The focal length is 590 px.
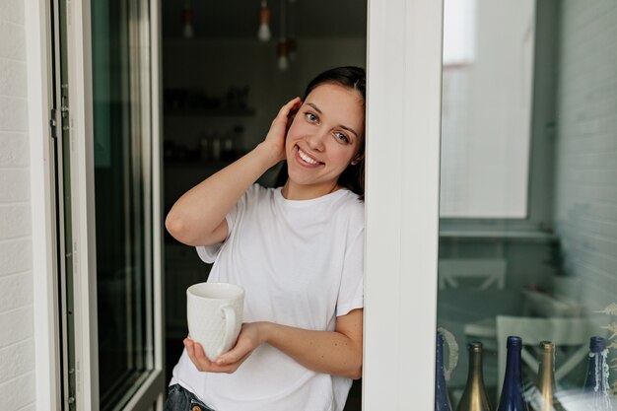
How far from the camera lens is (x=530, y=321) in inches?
42.4

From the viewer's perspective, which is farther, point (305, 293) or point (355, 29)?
point (355, 29)

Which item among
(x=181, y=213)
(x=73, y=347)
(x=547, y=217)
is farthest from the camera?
(x=73, y=347)

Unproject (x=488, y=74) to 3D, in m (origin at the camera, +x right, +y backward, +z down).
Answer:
(0.31, -1.02, -0.23)

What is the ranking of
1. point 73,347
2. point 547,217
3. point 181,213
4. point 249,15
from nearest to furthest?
point 547,217, point 181,213, point 73,347, point 249,15

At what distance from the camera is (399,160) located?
42.3 inches

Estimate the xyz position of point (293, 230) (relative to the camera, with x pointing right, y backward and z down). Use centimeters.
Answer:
(-4, -135, 6)

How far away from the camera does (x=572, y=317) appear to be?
3.51 ft

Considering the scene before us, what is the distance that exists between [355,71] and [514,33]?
0.37 meters

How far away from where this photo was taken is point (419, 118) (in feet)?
3.47

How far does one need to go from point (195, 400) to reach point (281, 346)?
281 millimetres

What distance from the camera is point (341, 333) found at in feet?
4.16

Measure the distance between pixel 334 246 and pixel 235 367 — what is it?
13.4 inches

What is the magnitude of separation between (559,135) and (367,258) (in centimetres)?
40

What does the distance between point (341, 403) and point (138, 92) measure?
4.28 ft

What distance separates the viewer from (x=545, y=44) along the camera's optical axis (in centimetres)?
101

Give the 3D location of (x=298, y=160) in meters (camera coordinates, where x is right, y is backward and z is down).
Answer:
(-0.02, -1.28, -0.10)

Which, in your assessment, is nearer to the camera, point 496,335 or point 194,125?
point 496,335

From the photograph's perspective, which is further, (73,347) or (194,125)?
(194,125)

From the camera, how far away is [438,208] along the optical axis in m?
1.07

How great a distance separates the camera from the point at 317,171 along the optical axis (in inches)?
50.4

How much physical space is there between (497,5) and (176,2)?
396 cm

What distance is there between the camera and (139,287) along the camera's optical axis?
6.98ft
